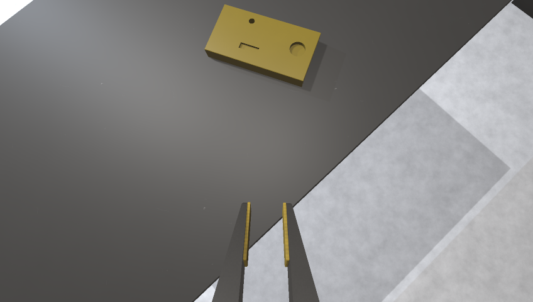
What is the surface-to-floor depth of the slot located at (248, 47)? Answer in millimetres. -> 3
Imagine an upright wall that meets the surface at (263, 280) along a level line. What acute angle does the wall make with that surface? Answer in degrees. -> 90
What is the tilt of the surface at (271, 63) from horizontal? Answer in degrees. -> 0
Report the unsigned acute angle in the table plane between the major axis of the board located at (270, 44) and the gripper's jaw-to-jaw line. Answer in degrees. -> 20
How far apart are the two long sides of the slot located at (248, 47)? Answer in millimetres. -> 9
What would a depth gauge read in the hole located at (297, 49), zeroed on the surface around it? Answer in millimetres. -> 5
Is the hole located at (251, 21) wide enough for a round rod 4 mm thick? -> Yes
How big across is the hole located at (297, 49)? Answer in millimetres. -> 22
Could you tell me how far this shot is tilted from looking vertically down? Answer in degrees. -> 10
